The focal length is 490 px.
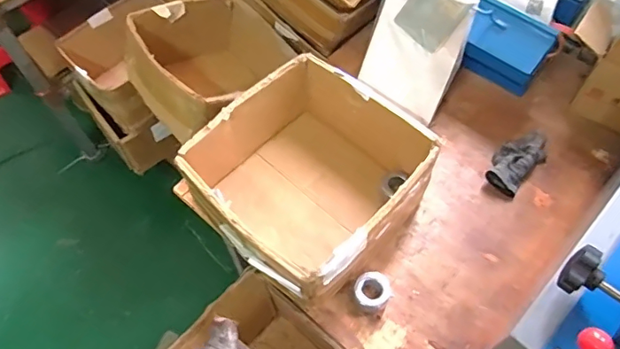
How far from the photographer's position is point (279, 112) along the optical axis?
0.96 meters

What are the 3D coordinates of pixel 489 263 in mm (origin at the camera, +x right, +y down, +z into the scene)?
(323, 160, 889)

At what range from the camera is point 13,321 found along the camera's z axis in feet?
4.89

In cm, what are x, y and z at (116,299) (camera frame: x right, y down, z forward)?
(-59.2, 38.4, 151.1)

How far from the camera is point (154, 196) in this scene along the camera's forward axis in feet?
5.46

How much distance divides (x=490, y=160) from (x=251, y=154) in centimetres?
46.9

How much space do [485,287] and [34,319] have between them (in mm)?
1330

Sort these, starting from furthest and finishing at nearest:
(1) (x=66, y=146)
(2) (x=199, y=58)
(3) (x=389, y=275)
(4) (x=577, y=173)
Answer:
(1) (x=66, y=146), (2) (x=199, y=58), (4) (x=577, y=173), (3) (x=389, y=275)

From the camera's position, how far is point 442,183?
3.128ft

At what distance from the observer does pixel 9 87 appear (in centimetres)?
191.3

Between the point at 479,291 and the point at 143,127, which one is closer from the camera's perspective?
the point at 479,291

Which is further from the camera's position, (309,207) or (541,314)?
(309,207)

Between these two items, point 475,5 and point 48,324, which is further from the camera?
point 48,324

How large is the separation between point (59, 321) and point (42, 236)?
0.33 metres

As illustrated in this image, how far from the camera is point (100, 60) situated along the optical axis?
150.4 centimetres

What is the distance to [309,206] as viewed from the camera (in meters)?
0.93

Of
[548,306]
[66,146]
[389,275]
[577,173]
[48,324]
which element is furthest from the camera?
[66,146]

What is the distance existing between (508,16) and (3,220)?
1695 mm

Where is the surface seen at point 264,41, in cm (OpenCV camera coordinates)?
(-12.6, -36.9, 136.5)

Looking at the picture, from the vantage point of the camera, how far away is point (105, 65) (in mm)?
1514

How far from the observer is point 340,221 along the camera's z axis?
902 mm

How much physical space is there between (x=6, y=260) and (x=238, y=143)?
1167 mm

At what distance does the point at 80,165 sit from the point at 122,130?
514mm
